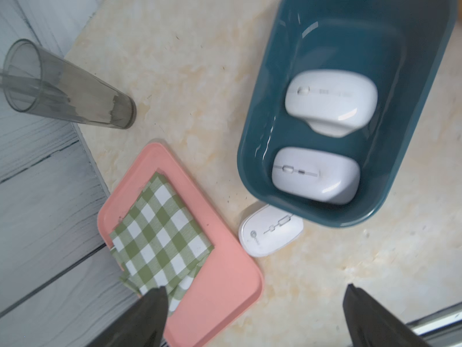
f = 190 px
What's smaller in real life, the white mouse seen at (332, 98) or the green checked cloth seen at (163, 247)?
Answer: white mouse
Tell me whether the white mouse seen at (332, 98) is left or right of the green checked cloth seen at (163, 247) in the image.
Answer: right
Given that the white mouse seen at (332, 98) won't move, must the pink tray seen at (228, 283) go left or right to reach it?
Answer: right
